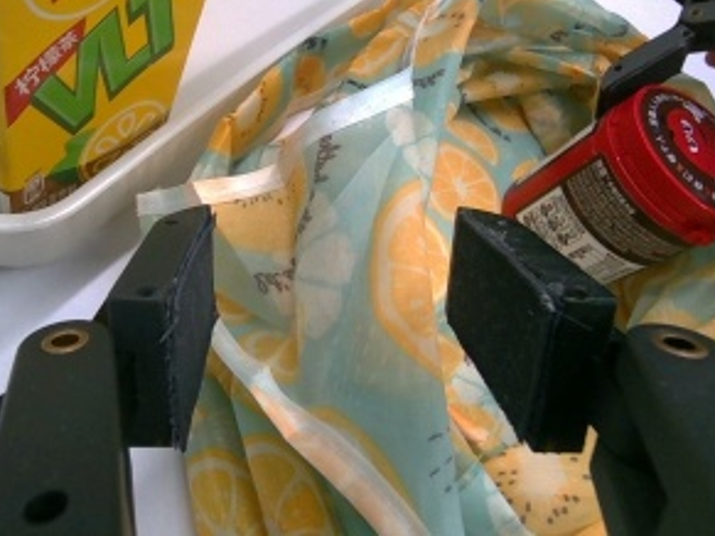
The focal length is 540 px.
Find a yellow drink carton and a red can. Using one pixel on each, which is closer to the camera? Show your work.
Yellow drink carton: pixel (47, 28), depth: about 11.3 cm
Red can: pixel (647, 188), depth: about 19.5 cm
Compare the depths: 11.3 < 19.5
Closer to the camera: yellow drink carton
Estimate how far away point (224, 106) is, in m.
0.182
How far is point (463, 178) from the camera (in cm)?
25.9
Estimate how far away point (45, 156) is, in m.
0.149
